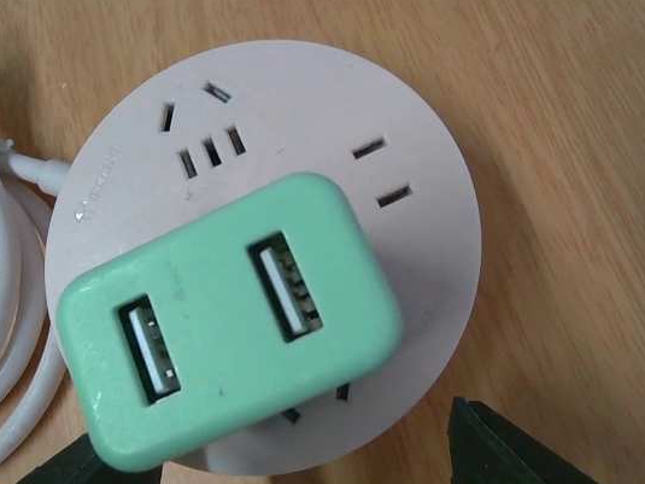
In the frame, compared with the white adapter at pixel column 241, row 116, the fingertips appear lower.
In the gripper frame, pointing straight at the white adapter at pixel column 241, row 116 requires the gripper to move up.
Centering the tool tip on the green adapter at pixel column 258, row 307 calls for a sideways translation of 0.005 meters to the left.
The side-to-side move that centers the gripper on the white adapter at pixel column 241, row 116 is 0.015 meters to the left.
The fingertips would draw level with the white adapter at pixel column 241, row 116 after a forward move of 0.044 meters.
